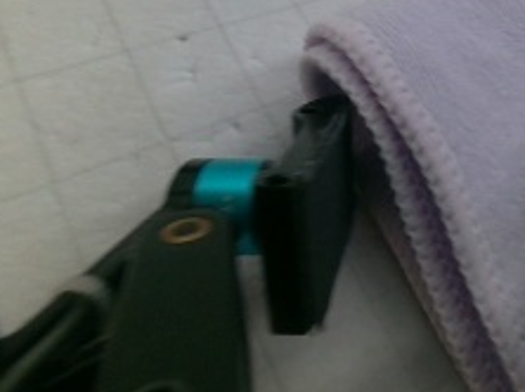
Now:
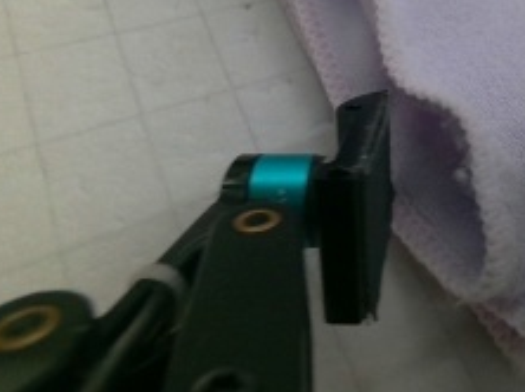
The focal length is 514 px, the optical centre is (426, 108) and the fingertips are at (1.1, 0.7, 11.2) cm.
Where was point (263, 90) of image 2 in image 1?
[205, 140]
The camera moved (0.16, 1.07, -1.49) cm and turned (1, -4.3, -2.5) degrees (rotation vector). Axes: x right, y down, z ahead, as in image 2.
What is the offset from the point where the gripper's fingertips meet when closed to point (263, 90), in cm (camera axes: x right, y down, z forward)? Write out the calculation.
Same point in image 1: (205, 140)
Lens distortion: small
With the camera's turn undone = (205, 140) rotated by (-1, 4.3, 2.5) degrees = (248, 139)
Parallax in y = 139 - 90 = 49 px
Pixels from centre = 139 - 108 = 31 px
Depth = (focal length × move down - pixels from centre × move ahead) / parallax = (514 × 1.07 - 31 × (-1.49)) / 49 = (549.98 - (-46.19)) / 49 = 596.17 / 49 = 12.2 cm
Right of the camera = (x - centre x) × depth / focal length = (263 - 426) × 12.2 / 514 = -3.9 cm
Down from the camera = (y - centre y) × depth / focal length = (90 - 108) × 12.2 / 514 = -0.4 cm
Offset = (right, down, depth) - fingertips = (-3.9, -0.4, 12.2) - (1.1, 0.7, 11.2) = (-5.0, -1.1, 1.0) cm
Between the fingers? maybe
